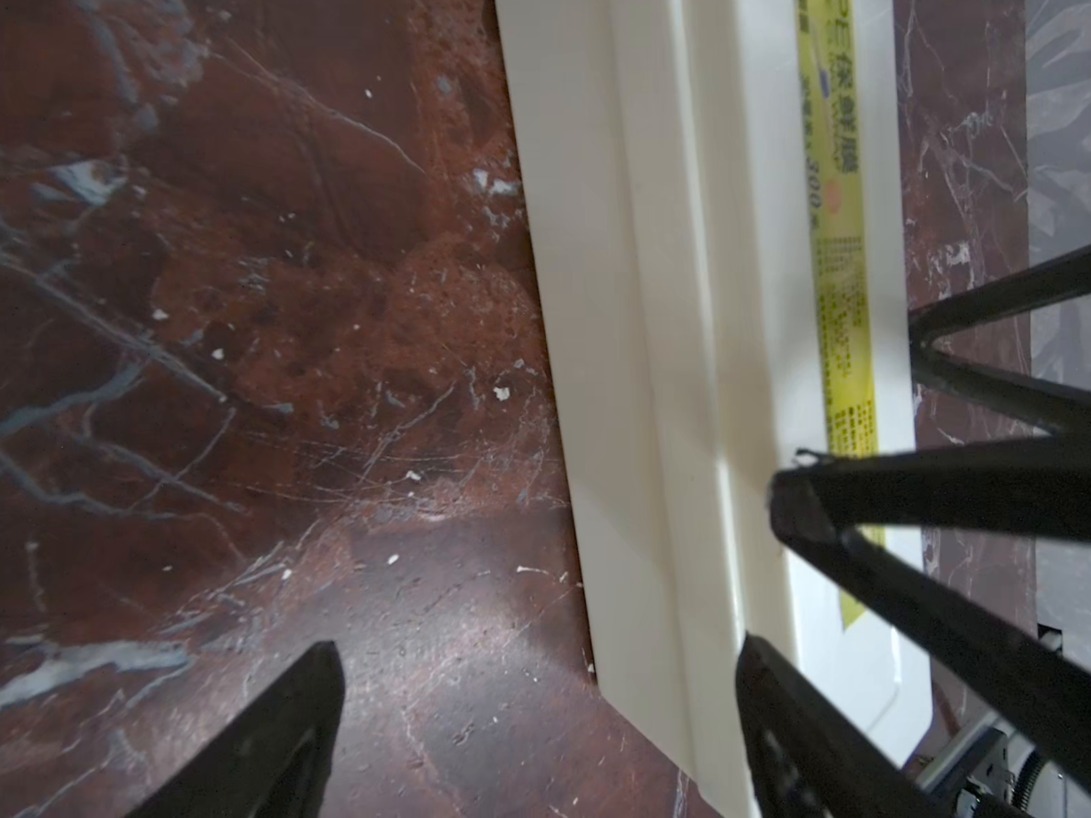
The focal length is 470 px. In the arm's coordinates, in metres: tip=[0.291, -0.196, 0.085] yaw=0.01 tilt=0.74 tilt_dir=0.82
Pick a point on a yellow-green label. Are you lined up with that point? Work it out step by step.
Yellow-green label: pixel (826, 32)
Where the gripper would land if lowered vertically: (420, 566)
Gap right in the picture ≈ 0.068 m
Gap up in the picture ≈ 0.135 m
Picture right, in the arm's axes = (cos(yaw), sin(yaw)) = (cos(0.01), sin(0.01)) = (1.000, 0.010)
Picture up, in the arm's axes = (-sin(yaw), cos(yaw)) = (-0.010, 1.000)
Move = gap right × picture right + gap up × picture up = 0.068 × (1.000, 0.010) + 0.135 × (-0.010, 1.000) = (0.067, 0.136) m
New position = tip + move = (0.291, -0.196) + (0.067, 0.136) = (0.358, -0.060) m
Length of the move = √(0.067² + 0.136²) = 0.152 m
Lined up (within 0.02 m)? 0.152 ≥ 0.02, so no
